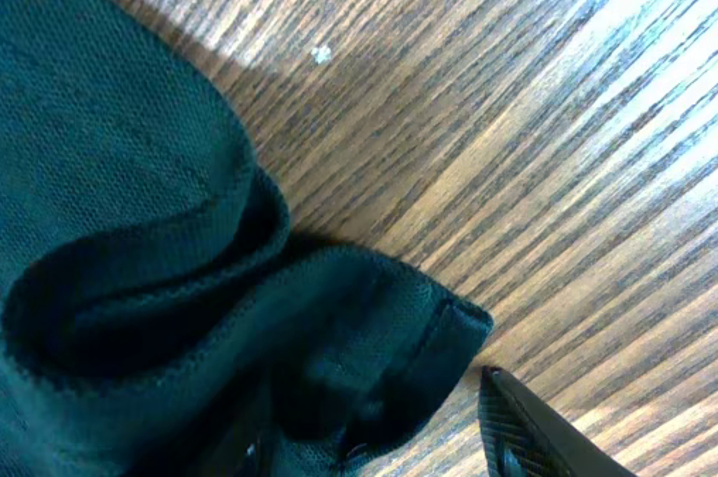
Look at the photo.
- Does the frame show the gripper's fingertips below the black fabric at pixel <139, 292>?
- Yes
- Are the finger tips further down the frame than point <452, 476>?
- No
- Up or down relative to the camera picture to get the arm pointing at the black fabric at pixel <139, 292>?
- Up
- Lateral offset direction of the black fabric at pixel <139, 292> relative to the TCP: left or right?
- Left
